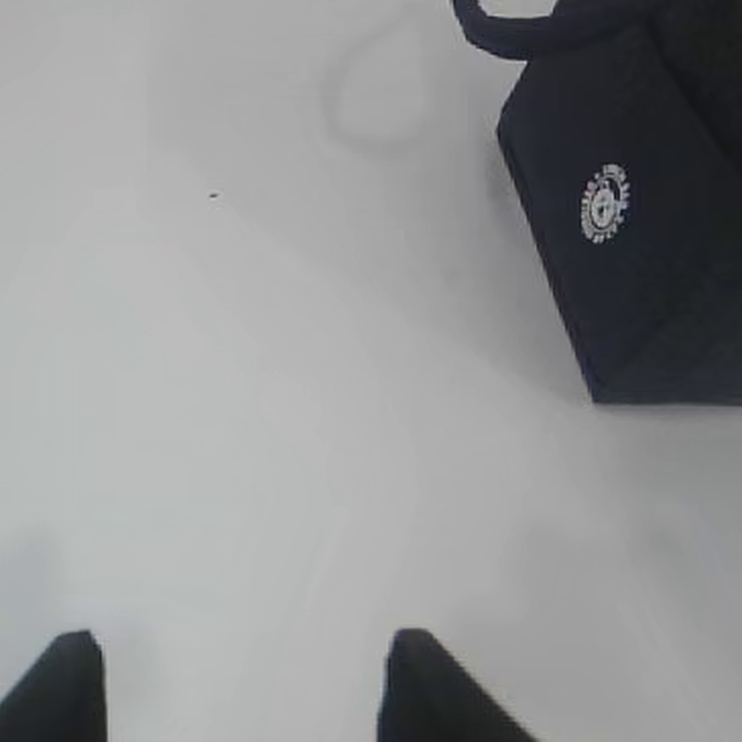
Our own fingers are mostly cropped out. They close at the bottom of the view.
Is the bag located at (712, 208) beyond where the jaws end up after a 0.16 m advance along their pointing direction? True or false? true
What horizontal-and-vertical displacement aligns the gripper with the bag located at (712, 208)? Depth aside, aligning with the bag located at (712, 208) needs a move of 0.161 m to the right and 0.028 m up.
